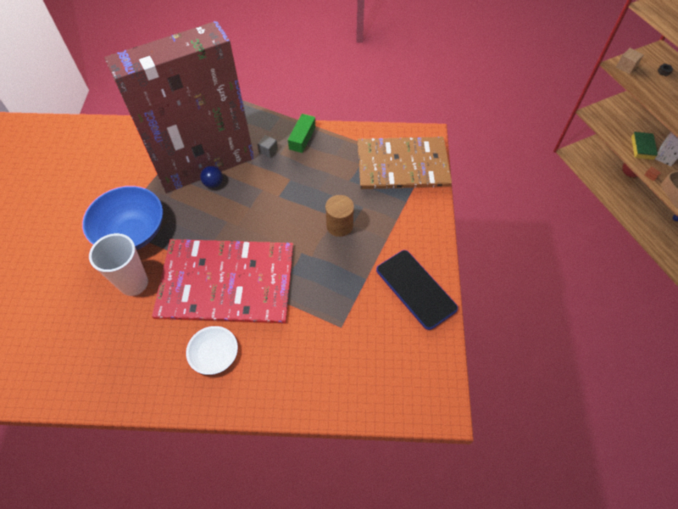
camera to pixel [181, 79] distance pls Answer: 87.6 cm
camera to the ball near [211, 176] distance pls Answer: 103.3 cm
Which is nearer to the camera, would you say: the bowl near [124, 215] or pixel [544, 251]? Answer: the bowl near [124, 215]
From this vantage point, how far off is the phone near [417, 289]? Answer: 94.1 cm
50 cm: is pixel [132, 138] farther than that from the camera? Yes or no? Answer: yes
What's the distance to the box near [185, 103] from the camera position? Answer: 91.6 cm
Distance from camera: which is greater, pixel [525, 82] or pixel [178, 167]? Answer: pixel [525, 82]
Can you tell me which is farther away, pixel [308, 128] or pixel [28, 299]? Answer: pixel [308, 128]
